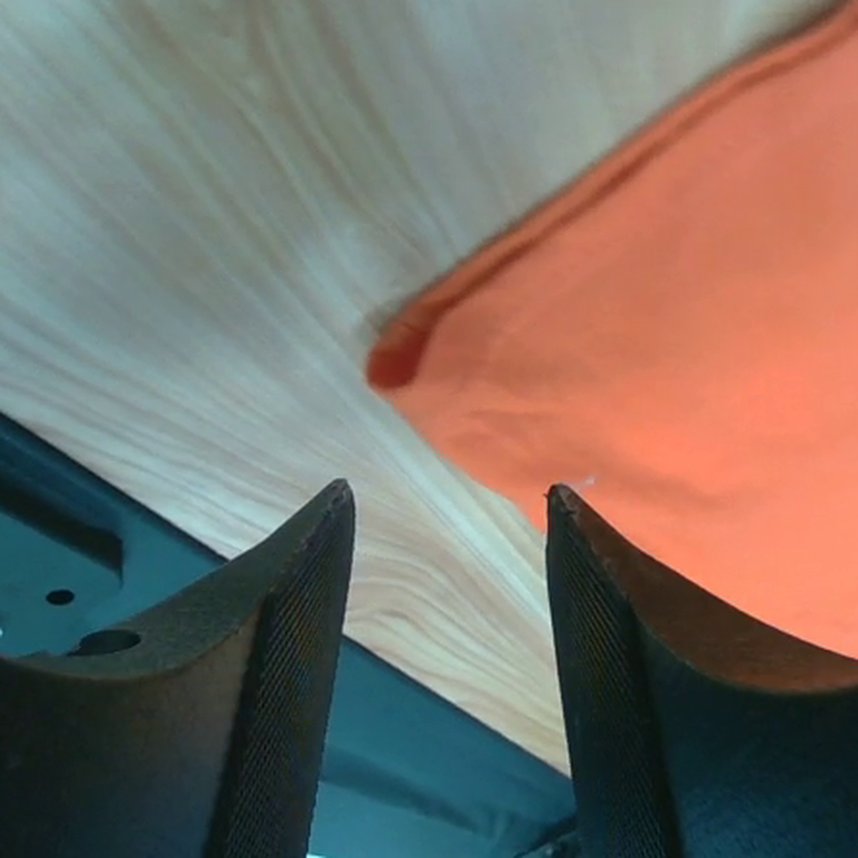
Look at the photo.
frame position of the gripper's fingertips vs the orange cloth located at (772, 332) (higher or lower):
lower
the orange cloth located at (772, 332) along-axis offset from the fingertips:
2.6 in
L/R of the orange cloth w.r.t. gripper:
right
